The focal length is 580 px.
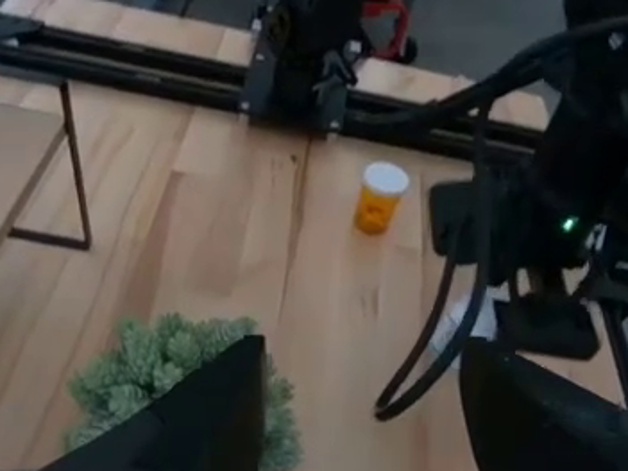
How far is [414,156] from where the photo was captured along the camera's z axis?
72.6 cm

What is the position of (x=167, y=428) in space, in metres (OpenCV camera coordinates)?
(-0.017, 0.023, 0.068)

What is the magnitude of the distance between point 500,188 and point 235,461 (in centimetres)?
37.1

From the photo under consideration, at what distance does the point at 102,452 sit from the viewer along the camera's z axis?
0.062m

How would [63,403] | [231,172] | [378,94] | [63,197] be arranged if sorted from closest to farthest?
[63,403]
[63,197]
[231,172]
[378,94]

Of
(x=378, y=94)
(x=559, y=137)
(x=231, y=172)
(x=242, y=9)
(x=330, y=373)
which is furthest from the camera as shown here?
(x=242, y=9)

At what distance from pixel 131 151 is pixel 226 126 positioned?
0.385 feet

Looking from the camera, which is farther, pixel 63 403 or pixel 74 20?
pixel 74 20

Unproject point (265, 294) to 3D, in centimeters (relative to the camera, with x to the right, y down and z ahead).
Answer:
(-4.6, 5.6, 54.5)

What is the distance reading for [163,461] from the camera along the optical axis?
0.060 meters

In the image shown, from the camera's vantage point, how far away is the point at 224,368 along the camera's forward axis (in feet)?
0.289

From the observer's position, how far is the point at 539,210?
0.380m

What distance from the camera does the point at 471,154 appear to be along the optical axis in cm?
73.4

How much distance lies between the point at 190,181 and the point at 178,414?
57.3cm

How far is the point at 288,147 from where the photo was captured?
0.692 metres

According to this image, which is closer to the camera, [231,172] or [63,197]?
[63,197]

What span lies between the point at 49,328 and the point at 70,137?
160mm

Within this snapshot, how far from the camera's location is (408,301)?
0.571 metres

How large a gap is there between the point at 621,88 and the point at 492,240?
12.6cm

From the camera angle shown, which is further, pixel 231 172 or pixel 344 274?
pixel 231 172

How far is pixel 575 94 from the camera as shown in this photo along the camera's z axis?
344mm

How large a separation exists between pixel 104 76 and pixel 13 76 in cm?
9.9

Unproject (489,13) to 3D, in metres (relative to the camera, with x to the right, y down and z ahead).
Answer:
(0.901, -1.138, 3.026)
